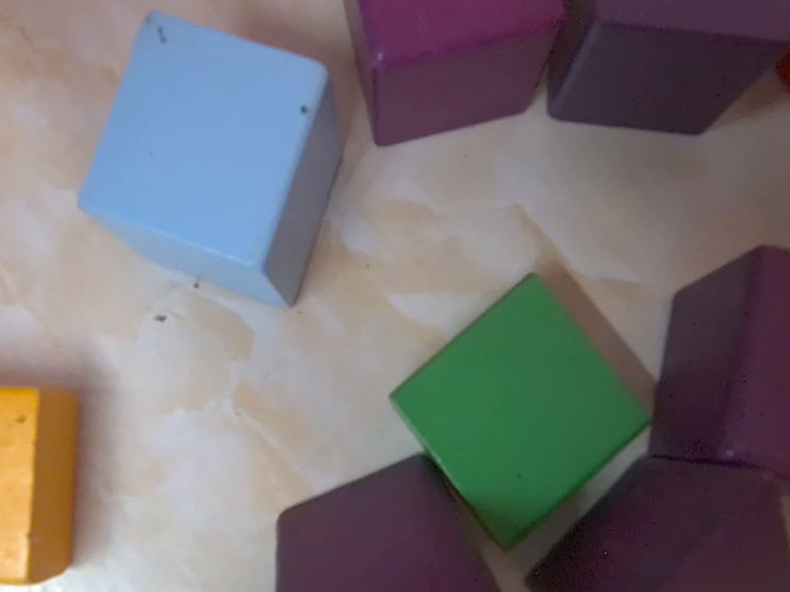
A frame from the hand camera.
sensor-to-green block near (515,406) distance (inches) = 4
